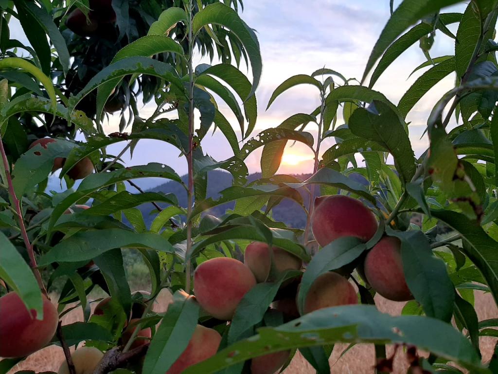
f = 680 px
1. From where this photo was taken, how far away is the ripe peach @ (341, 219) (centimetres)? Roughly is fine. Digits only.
67
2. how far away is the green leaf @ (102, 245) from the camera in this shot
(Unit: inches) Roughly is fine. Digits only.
27
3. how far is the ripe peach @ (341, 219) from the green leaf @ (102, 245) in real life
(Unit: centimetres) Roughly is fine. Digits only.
24
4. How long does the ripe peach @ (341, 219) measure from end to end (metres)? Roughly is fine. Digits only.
0.06
